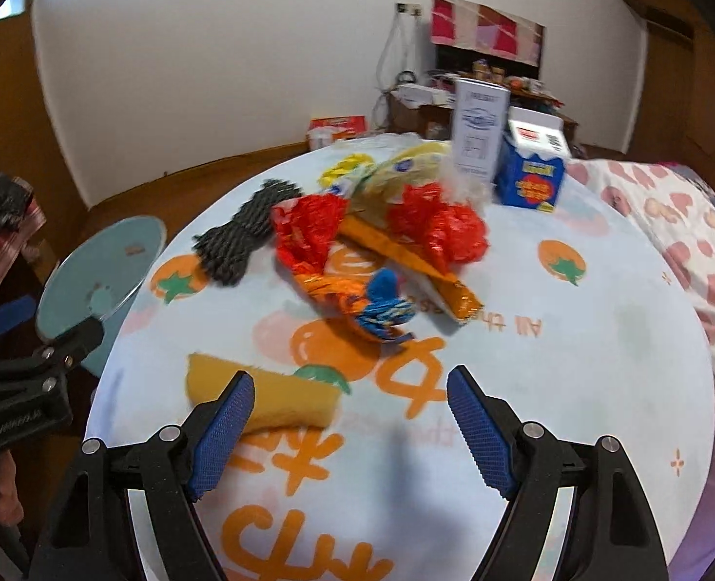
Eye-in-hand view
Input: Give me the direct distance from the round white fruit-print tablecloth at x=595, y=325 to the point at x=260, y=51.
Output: Straight line: 202.0 cm.
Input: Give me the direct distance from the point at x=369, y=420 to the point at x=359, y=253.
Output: Straight line: 14.0 cm.
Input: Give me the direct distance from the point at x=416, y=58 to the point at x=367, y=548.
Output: Straight line: 223.2 cm.
